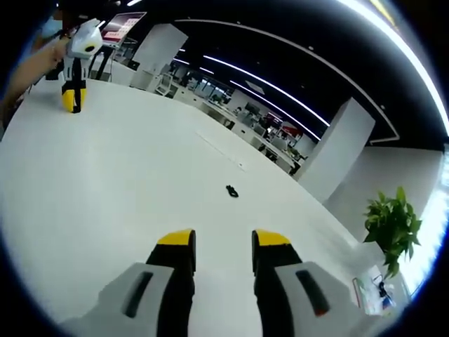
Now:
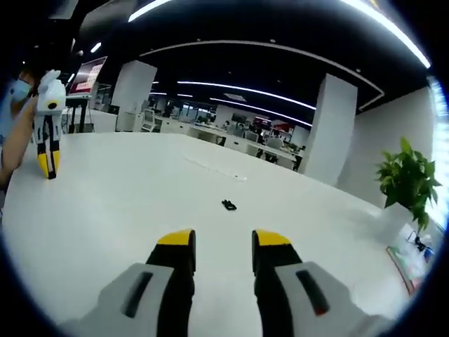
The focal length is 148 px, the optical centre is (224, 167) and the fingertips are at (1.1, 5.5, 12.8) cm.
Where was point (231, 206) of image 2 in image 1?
[234, 193]
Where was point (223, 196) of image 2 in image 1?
[227, 181]
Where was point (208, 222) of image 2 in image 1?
[210, 209]
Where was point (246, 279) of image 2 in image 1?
[245, 278]
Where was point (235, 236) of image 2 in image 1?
[235, 227]
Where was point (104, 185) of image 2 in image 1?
[115, 141]
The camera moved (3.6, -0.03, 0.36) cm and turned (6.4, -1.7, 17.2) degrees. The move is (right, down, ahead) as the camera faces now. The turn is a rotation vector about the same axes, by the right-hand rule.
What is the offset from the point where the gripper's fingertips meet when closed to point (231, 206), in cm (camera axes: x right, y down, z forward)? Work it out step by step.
Match in image 1: (234, 193)
Lens distortion: small
Without the rotation = (234, 193) rotated by (-6.4, 1.7, -17.2) degrees = (249, 205)
Disparity in x = 249 - 231 = 18 px
Pixels from centre = 249 - 224 = 25 px
Depth = (focal length · move right - pixels from centre · move ahead) / disparity = (148 · 3.6 - 25 · 0.36) / 18 = (532.8 - 9) / 18 = 523.8 / 18 = 29.1 cm
Right of the camera ≈ 1.6 cm
Down from the camera ≈ 7.9 cm
From the fingertips = (right, down, depth) - fingertips = (1.6, 7.9, 29.1) - (1.1, 5.5, 12.8) = (0.5, 2.4, 16.3) cm
Would the fingertips close on that exact spot? no
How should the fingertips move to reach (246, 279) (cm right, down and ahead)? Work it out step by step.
Match in image 1: (245, 278)
Lens distortion: too large to triangulate
Depth ≈ 13.4 cm
Right of the camera ≈ 2.6 cm
Down from the camera ≈ 13.0 cm
From the fingertips = (right, down, depth) - fingertips = (2.6, 13.0, 13.4) - (1.1, 5.5, 12.8) = (1.5, 7.5, 0.6) cm
Would the fingertips close on that exact spot? no
